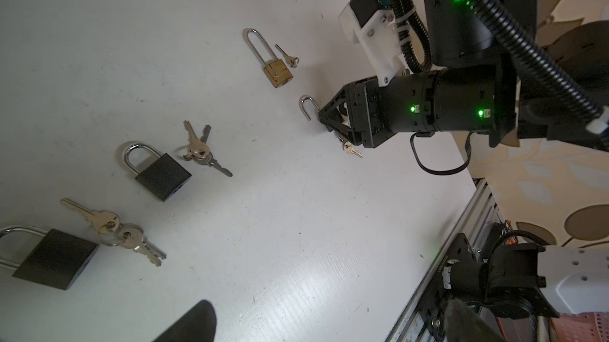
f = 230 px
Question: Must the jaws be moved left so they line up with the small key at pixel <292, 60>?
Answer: Yes.

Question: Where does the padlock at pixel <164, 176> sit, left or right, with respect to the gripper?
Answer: left

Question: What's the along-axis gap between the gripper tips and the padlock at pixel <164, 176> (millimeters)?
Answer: 128

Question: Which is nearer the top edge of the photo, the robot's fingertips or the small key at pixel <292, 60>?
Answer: The small key at pixel <292, 60>.

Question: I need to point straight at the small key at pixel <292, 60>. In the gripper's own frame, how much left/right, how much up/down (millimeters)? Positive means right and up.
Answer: (-51, 85)

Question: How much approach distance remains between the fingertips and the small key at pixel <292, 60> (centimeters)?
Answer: 30

